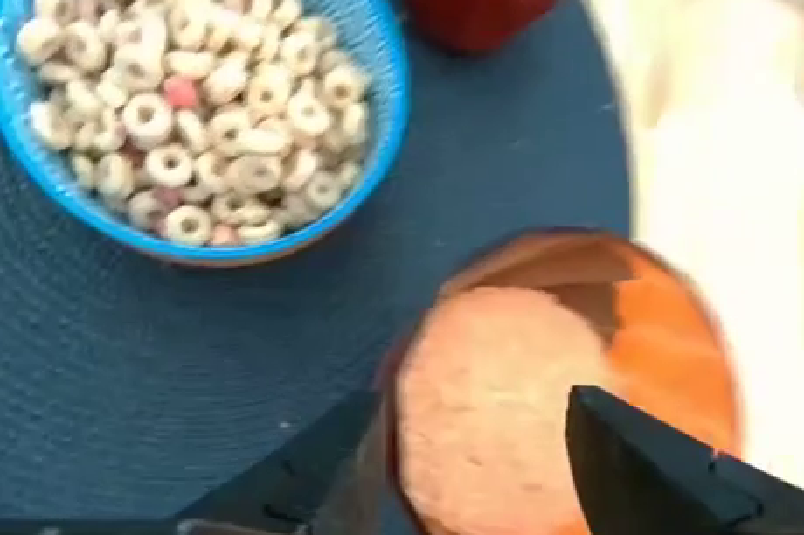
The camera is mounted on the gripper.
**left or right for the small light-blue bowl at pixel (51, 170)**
left

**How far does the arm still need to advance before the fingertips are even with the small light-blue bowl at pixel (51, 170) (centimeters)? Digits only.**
6.6

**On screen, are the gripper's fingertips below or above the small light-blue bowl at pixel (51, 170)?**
below

